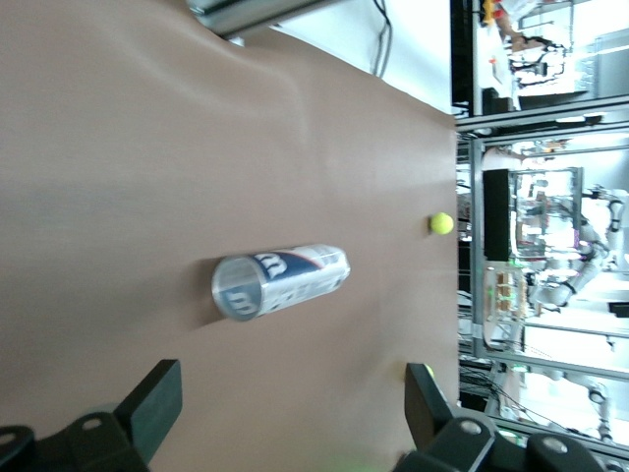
Straight-line distance, the spot at (91,108) to the spot at (118,200), in mm? Tell me briefly.
Answer:
About 80 mm, straight-line.
Straight-line distance, the spot at (410,304) to the spot at (381,352), in mm? Tell me briefly.
Answer:
About 212 mm, straight-line.
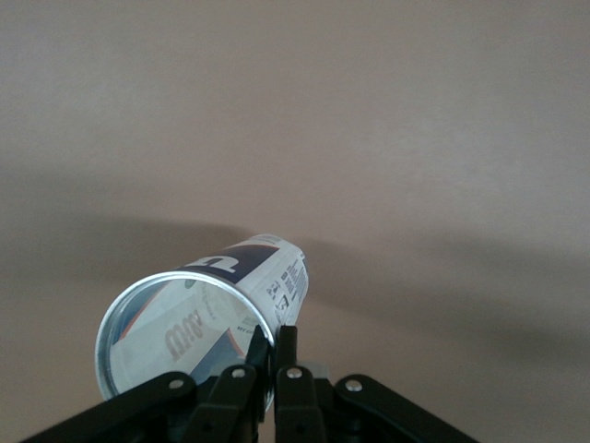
Straight-line distance, the spot at (343,207) to the spot at (93,427), in mm? Tell me briefly.
Answer:
About 351 mm, straight-line.
Straight-line distance, the spot at (558,111) to the spot at (82,349), in mm? Tell me briefly.
Answer:
About 632 mm, straight-line.
